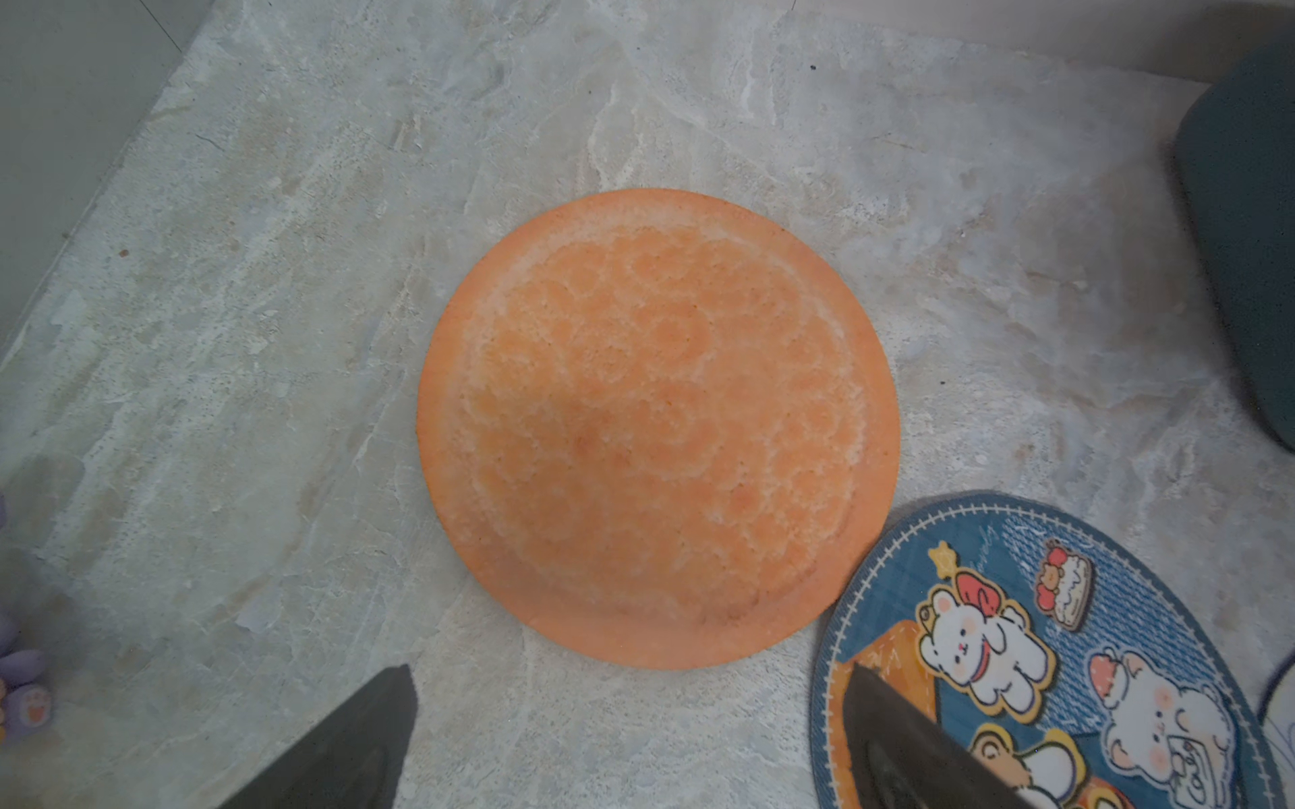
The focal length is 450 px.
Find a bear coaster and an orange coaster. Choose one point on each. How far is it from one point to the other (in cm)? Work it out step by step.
Bear coaster: at (1051, 665), depth ~ 18.0 cm
Orange coaster: at (655, 449), depth ~ 18.7 cm
Difference across the image ~ 17.7 cm
Depth difference = 18.7 - 18.0 = 0.7 cm
Total distance = sqrt(difference across the image**2 + depth difference**2) = sqrt(17.7**2 + 0.7**2) = 17.7 cm
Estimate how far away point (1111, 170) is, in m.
0.256
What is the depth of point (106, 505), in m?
0.174
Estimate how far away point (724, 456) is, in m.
0.188
